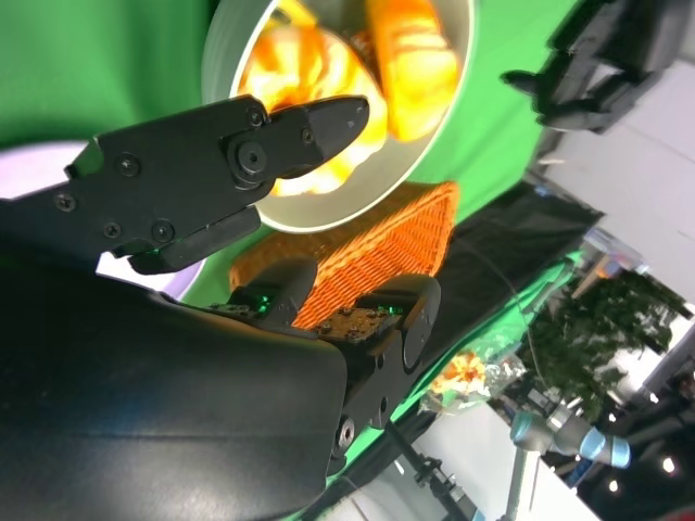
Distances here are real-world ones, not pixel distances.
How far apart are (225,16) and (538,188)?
1226mm

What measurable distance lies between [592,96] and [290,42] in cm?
27.6

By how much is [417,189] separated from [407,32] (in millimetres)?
207

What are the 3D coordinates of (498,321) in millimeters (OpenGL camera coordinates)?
(390, -166, -1122)

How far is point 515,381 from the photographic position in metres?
1.229

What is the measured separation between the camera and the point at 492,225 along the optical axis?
1.212m

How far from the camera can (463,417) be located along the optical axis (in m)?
2.023

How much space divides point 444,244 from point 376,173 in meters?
0.216

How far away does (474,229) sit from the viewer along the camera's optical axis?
120.7 centimetres

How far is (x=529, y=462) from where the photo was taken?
152.3 centimetres

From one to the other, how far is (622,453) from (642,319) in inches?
165.90

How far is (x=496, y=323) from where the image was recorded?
1.117 m

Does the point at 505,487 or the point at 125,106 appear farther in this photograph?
the point at 505,487

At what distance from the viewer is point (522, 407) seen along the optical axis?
4.111 feet

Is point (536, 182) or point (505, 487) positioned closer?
point (536, 182)

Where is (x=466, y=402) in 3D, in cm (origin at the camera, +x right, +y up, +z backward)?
(29.8, -37.4, -110.3)

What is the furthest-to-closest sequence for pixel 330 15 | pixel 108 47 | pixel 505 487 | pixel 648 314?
pixel 648 314
pixel 505 487
pixel 330 15
pixel 108 47

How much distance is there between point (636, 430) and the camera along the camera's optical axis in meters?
5.312

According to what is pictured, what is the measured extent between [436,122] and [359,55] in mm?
69

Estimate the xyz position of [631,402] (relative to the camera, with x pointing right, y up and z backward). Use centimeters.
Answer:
(359.0, -183.9, -537.4)

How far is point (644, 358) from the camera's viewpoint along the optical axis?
4.932 meters

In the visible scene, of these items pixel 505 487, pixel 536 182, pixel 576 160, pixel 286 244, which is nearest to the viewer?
pixel 286 244
